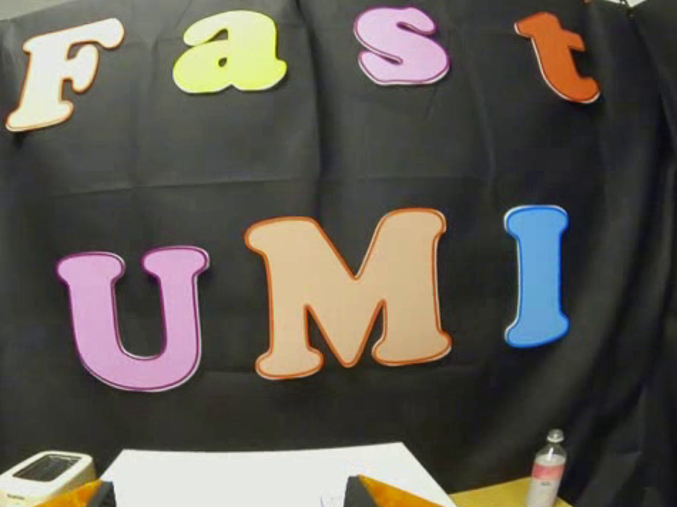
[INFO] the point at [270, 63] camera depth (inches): 32.6
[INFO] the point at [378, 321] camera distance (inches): 30.8
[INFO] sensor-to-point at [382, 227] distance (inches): 31.3
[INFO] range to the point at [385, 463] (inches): 19.9
